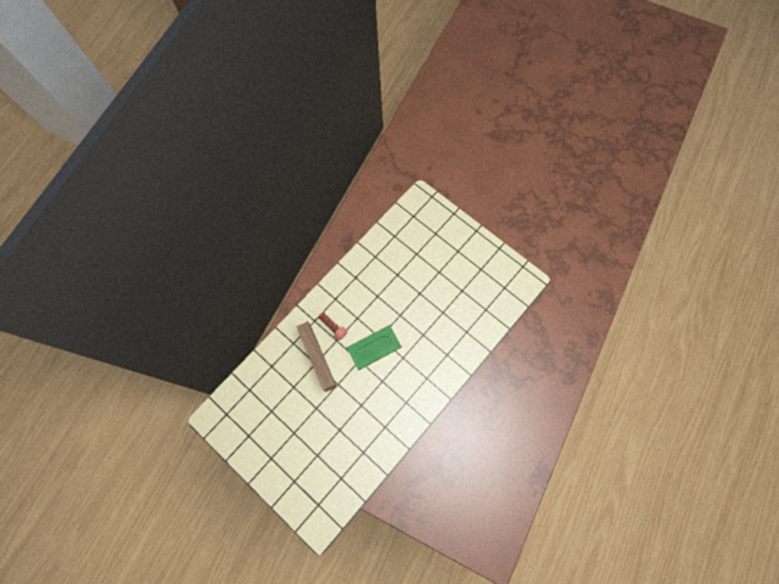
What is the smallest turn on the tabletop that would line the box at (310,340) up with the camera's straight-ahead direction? 20°.
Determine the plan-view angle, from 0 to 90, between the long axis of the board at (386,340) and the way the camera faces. 67°.
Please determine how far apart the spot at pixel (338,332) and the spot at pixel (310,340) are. 5.0 cm.
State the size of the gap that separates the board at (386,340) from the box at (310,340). 4.2 cm.
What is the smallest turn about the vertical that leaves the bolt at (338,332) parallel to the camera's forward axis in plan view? 42°.
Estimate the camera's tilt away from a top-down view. 17°.
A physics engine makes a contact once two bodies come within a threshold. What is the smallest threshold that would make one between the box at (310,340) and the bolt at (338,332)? 1.7 cm.
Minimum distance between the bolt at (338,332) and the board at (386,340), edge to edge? 1.7 cm.
